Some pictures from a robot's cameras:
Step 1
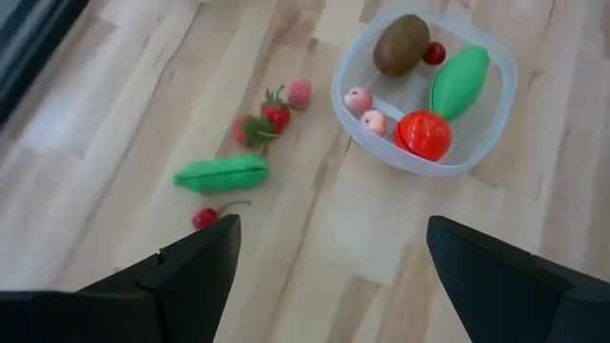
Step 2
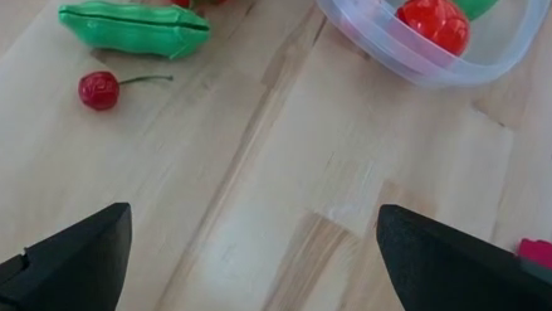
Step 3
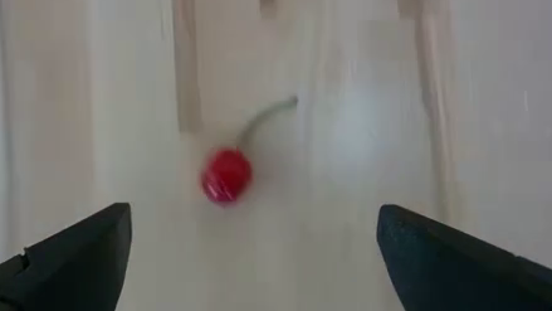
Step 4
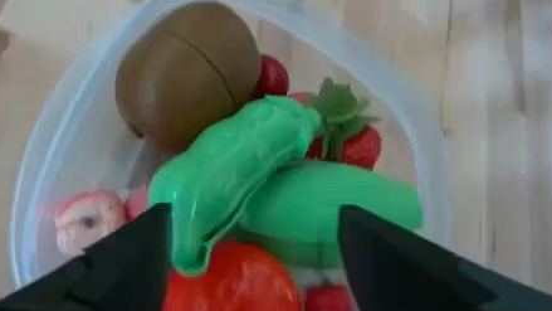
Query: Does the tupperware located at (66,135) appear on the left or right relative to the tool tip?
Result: left
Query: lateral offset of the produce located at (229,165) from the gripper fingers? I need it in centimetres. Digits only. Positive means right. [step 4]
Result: -0.7
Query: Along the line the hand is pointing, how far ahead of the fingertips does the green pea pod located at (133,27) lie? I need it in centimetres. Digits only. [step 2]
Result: 16.8
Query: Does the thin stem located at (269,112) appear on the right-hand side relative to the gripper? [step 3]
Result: yes
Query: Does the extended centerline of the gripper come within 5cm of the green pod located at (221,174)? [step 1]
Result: no
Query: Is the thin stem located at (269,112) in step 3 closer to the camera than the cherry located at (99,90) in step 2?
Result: yes
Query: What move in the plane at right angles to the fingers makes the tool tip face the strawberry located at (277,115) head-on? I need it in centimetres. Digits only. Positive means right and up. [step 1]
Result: [-4.1, 0.6]
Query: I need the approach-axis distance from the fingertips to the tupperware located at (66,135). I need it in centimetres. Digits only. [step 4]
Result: 6.8
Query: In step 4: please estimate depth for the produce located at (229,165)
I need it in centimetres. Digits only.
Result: 13.0
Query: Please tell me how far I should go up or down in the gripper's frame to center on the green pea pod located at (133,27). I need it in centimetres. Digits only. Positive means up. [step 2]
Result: 4.1
